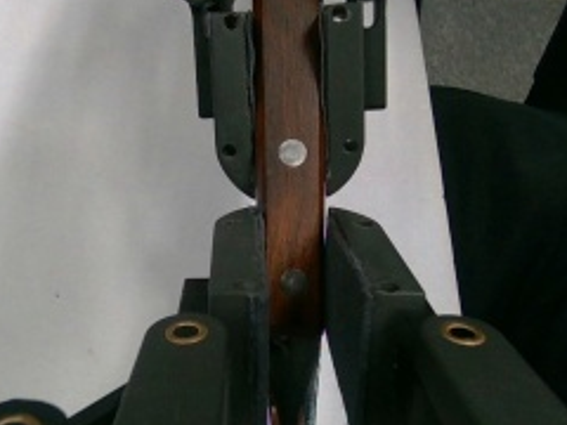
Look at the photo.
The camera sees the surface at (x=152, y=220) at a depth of 0.173 m.
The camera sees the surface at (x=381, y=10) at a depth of 0.117 m.
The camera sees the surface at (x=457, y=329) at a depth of 0.069 m.
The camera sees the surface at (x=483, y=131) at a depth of 0.286 m.
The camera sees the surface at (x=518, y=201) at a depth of 0.266 m.
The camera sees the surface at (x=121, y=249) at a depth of 0.168 m.
